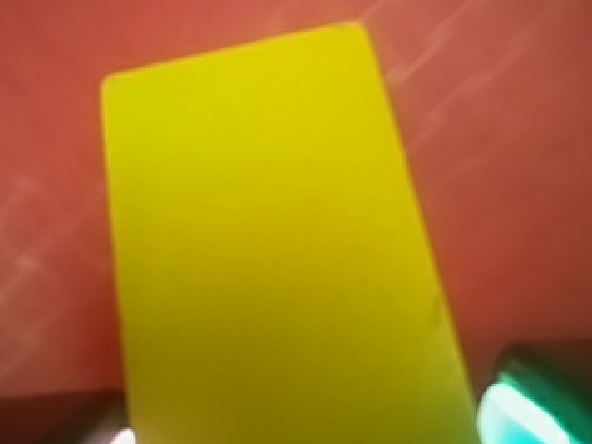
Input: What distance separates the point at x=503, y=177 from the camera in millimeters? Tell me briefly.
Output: Close to 94 mm.
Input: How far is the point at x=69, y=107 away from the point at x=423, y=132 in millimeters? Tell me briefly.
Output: Straight line: 60 mm.
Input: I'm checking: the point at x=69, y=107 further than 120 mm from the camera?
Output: nope
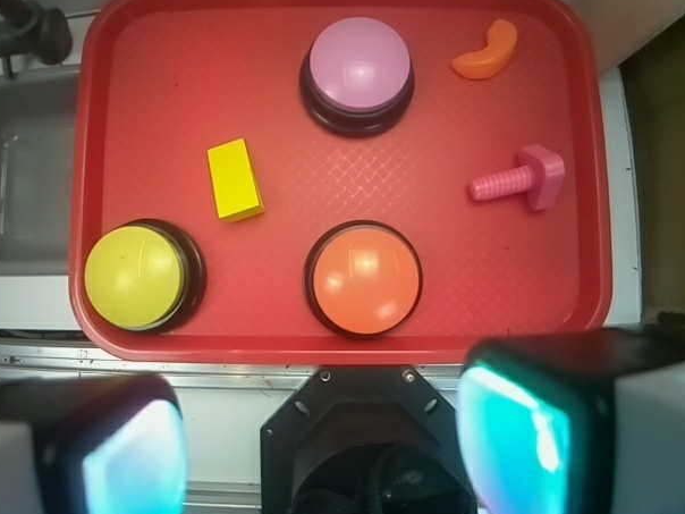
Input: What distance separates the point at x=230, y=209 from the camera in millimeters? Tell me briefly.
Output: Close to 272 mm.
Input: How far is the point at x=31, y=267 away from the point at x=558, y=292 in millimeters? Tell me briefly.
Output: Straight line: 434 mm.
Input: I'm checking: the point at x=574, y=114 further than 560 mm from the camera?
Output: nope
